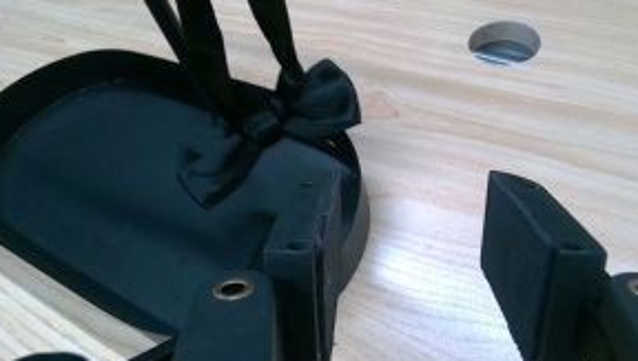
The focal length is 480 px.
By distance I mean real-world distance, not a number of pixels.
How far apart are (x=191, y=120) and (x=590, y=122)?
10.35 inches

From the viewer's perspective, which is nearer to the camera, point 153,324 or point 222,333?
point 222,333

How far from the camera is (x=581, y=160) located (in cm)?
26.0

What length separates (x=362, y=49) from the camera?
0.36 meters

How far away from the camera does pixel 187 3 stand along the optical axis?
0.21 meters

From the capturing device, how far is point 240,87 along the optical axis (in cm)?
31.6

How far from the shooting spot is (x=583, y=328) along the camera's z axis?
71mm

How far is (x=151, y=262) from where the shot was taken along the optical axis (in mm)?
284

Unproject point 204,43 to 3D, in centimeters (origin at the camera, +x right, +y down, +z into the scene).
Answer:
(-5.0, -6.2, 22.6)

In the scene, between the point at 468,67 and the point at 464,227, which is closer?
the point at 464,227

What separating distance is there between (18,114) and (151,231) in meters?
0.17

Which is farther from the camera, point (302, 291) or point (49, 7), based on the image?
point (49, 7)

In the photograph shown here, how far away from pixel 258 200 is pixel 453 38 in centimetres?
18.6

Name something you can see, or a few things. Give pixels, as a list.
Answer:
- black bow tie (286, 116)

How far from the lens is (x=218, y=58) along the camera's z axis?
0.23 meters

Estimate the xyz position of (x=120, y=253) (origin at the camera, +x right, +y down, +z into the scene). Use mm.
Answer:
(-114, 43, 293)

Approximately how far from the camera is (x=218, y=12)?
437mm

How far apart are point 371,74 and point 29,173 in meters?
0.25
